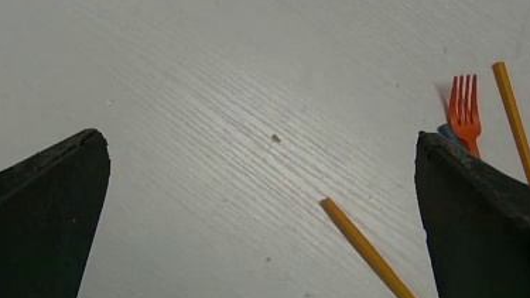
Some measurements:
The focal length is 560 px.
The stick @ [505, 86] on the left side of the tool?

no

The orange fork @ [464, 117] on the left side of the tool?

no

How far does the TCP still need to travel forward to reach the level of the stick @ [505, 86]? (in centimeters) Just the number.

18.8

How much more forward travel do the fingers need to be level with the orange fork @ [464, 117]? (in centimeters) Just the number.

16.1

